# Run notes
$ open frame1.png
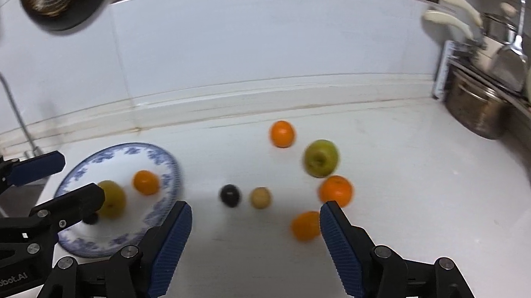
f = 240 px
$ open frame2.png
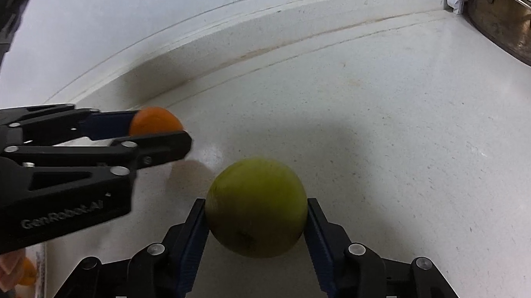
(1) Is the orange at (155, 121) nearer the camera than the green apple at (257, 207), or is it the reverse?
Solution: the green apple
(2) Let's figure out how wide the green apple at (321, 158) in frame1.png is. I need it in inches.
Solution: 1.9 inches
